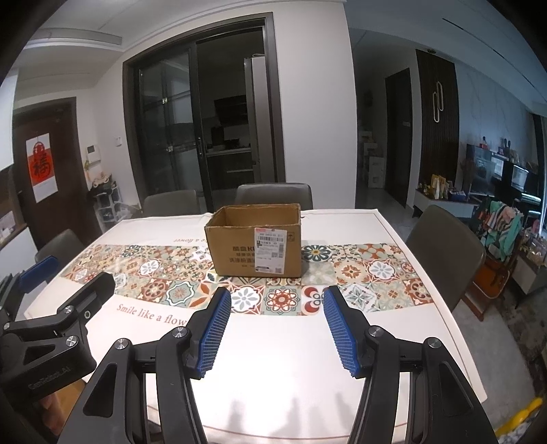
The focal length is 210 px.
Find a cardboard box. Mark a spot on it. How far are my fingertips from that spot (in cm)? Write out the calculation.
Where the fingertips would meet: pixel (278, 293), depth ≈ 12.9 cm
Cardboard box: pixel (232, 236), depth ≈ 48.4 cm
Ahead = object depth − fingertip depth = 48.4 − 12.9 = 35.5 cm
Right of the fingertips ≈ -10.3 cm
Down from the fingertips ≈ -3.4 cm
Total distance = √(ahead² + right² + down²) = √(35.5² + (-10.3)² + (-3.4)²) = 37.1 cm
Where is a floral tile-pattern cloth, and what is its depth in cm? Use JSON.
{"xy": [375, 276], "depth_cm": 50.1}
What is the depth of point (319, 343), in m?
0.355
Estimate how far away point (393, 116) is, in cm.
266.2
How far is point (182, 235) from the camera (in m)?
0.791
